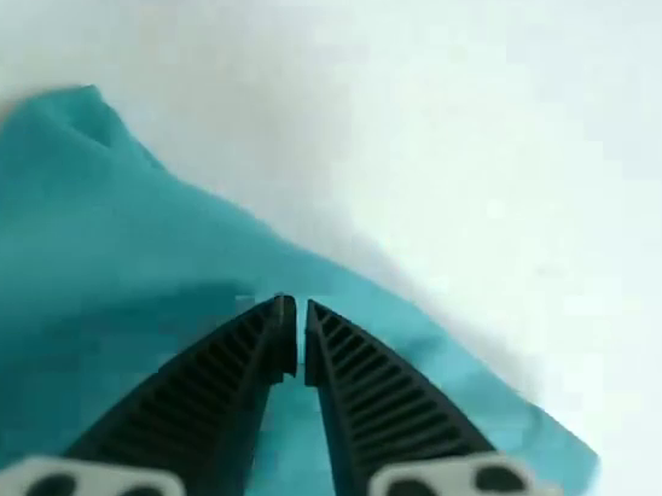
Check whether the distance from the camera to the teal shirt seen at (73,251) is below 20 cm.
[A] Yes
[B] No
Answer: A
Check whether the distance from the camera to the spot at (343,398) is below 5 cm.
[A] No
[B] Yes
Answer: A
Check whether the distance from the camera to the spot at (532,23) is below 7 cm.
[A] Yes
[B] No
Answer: B
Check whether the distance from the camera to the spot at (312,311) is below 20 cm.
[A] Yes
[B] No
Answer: A
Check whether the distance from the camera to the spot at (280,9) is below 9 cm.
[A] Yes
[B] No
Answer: B
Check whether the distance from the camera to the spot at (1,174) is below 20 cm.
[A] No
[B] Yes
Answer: B
